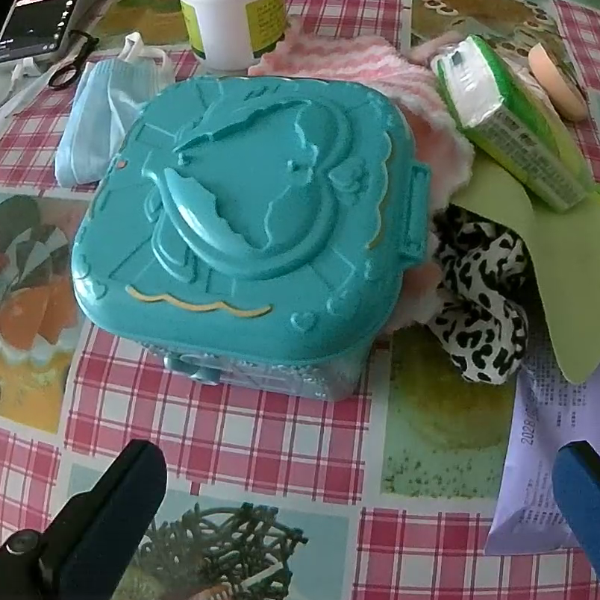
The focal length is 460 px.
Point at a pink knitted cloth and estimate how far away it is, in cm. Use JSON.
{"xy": [368, 61], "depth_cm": 22.3}
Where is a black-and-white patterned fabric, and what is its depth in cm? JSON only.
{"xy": [480, 327], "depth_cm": 13.5}
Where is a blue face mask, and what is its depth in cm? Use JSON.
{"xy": [116, 88], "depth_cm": 19.7}
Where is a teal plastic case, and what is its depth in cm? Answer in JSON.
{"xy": [256, 223], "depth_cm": 9.2}
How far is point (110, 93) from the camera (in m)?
0.195
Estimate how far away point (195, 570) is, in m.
0.139
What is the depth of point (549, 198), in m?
0.161
